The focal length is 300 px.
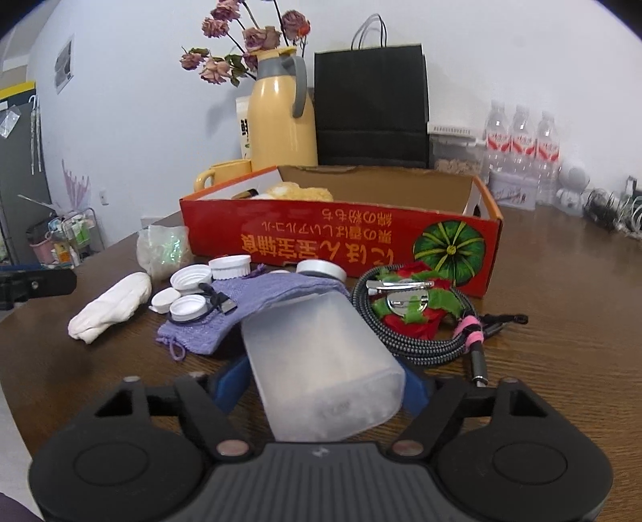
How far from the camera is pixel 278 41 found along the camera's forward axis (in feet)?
1.568

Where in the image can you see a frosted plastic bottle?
(317, 366)

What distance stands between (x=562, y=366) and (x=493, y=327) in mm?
63

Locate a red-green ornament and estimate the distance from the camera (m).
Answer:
(405,305), 0.179 m

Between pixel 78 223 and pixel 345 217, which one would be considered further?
pixel 78 223

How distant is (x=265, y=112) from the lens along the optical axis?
490 mm

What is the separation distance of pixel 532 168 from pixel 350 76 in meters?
0.450

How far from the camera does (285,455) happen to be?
54 millimetres

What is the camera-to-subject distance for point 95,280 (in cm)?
31.5

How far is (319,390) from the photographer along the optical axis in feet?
0.337

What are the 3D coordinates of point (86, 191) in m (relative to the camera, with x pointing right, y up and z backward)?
(-1.434, 0.603, -1.329)

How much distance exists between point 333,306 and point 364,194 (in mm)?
347

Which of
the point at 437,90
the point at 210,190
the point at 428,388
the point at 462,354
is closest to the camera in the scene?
the point at 428,388

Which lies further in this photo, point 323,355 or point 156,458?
point 323,355

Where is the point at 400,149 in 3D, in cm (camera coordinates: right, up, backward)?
(16.7, 29.4, -56.0)

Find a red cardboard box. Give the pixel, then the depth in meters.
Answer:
(341, 241), 0.253 meters

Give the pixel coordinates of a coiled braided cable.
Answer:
(421, 333)

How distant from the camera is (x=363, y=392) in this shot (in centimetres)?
10.3

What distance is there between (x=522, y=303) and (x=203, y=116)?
1.026m

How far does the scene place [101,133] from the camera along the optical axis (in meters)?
1.062

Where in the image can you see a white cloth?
(108,311)

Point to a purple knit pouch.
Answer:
(241,309)

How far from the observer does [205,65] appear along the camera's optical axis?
50.0 centimetres
